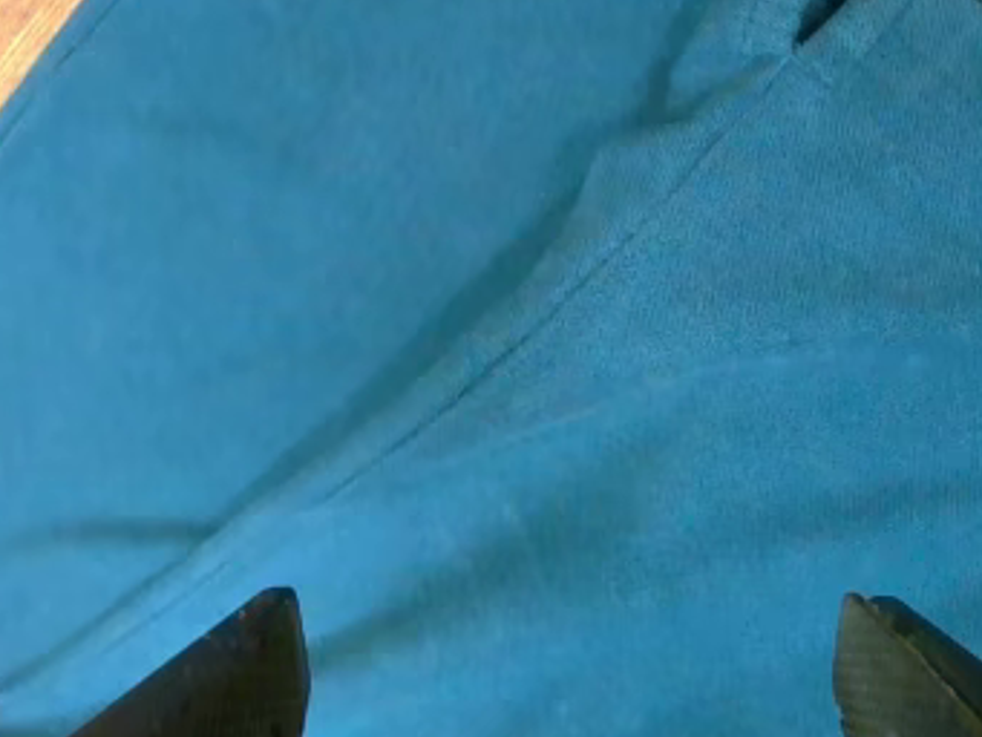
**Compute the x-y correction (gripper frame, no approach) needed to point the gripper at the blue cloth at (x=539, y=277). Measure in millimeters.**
15 mm left, then 30 mm down.

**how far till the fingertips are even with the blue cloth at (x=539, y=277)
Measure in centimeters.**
Approximately 16.1 cm.

